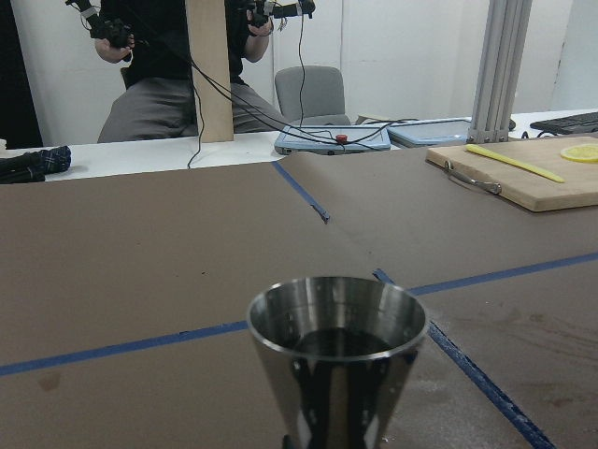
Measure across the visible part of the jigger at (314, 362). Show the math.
Actual size: about 4.4 cm
Opposite edges: (262, 362), (412, 362)
Size in pixels = 412 - 262 = 150 px
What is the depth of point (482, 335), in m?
0.30
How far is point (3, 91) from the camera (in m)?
1.98
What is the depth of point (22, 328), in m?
0.31
